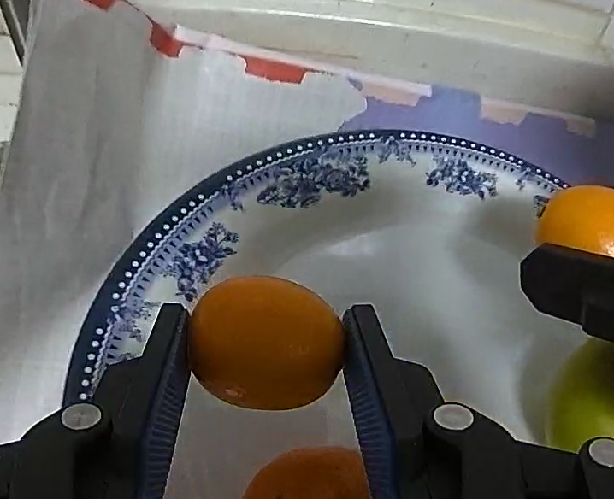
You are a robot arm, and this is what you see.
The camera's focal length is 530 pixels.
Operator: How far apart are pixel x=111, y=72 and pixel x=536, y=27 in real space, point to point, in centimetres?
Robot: 17.9 centimeters.
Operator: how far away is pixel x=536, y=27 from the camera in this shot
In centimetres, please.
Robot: 20.4 centimeters.
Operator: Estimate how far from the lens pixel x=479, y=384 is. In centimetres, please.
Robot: 16.3 centimeters.
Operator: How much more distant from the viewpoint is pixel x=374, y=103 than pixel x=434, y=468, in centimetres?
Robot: 13.6 centimeters.
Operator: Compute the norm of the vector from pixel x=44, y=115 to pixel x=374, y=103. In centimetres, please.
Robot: 13.3 centimeters.
